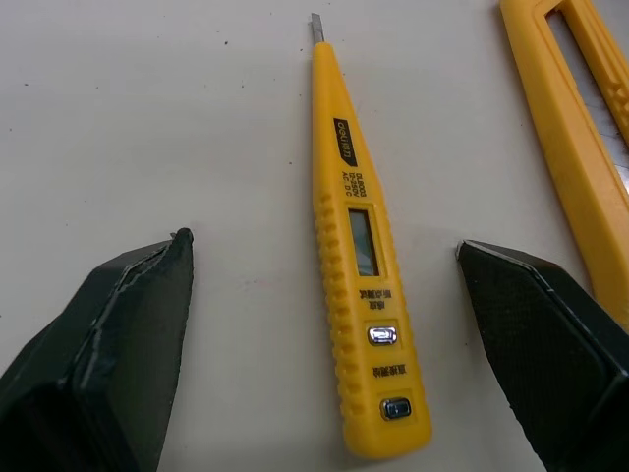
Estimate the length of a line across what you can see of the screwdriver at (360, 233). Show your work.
True size: about 1.8 cm
Edges: (317, 241), (389, 229)
Size in the image = sqrt((389 - 317)^2 + (241 - 229)^2) = 73 px
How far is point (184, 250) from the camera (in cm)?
8.7
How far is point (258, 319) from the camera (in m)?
0.09
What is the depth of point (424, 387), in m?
0.09
